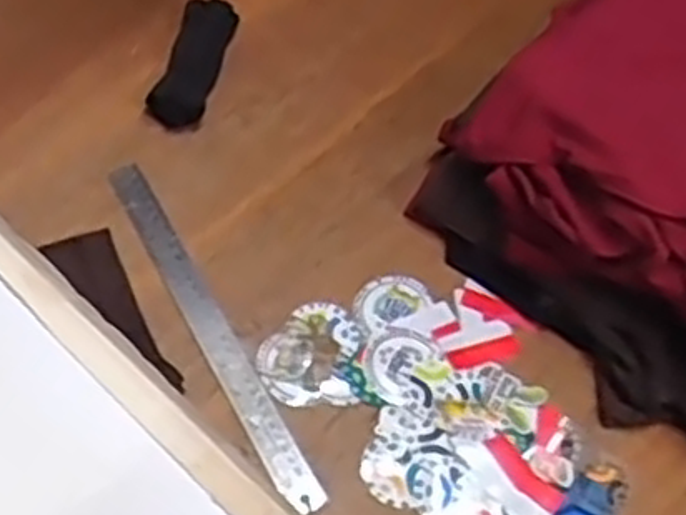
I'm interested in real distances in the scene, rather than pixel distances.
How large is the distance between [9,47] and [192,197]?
0.803ft

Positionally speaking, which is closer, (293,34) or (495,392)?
(495,392)

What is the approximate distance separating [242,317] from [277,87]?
0.735 ft

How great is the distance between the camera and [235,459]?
23.74 inches

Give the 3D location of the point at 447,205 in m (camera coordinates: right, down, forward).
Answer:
(0.080, -0.040, 0.852)

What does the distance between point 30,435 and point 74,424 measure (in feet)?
0.086

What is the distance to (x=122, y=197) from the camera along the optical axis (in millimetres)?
857

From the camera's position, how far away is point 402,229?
889mm

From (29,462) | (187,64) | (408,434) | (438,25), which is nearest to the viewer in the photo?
(29,462)

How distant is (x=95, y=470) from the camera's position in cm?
58.4

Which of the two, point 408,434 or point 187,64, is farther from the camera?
point 187,64

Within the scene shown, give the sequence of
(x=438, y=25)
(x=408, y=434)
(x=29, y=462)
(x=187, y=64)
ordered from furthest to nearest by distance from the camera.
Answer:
(x=438, y=25), (x=187, y=64), (x=408, y=434), (x=29, y=462)

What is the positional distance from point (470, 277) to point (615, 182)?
0.475 feet

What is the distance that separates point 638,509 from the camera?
785mm

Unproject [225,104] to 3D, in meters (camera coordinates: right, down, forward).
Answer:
(-0.102, -0.133, 0.919)

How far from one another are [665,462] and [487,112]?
28.8 centimetres

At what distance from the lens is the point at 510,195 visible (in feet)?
2.668

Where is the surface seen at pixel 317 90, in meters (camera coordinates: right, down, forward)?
(-0.024, -0.146, 0.940)

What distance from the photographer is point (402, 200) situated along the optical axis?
35.67 inches

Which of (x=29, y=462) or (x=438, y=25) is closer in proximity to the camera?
(x=29, y=462)

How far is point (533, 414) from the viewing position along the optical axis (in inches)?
31.93

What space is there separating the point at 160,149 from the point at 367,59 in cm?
21.1

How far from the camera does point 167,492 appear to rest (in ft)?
1.901
